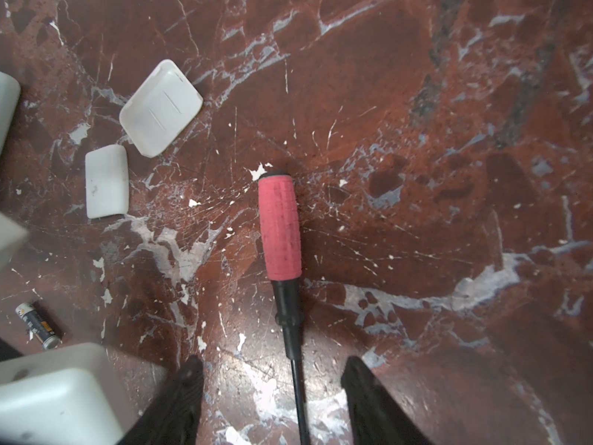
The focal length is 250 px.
How far do the fingertips need to slide left or right to match up with the smaller white cover @ (106, 181)? Report lengths in centimetres. left by 12
How far do the fingertips need to slide left or right to match up with the dark battery @ (37, 325)? Report lengths in centimetres. left by 18
How far do the fingertips need to slide left or right to match up with the larger white cover @ (161, 108)? Report lengths in centimetres. left by 7
What's the approach-axis offset to the dark battery @ (37, 325) from the fingertips? Report lengths in centimetres. 8
How much more must the gripper move forward for its fingers to be level with the smaller white cover @ (106, 181)? Report lengths in centimetres. 12
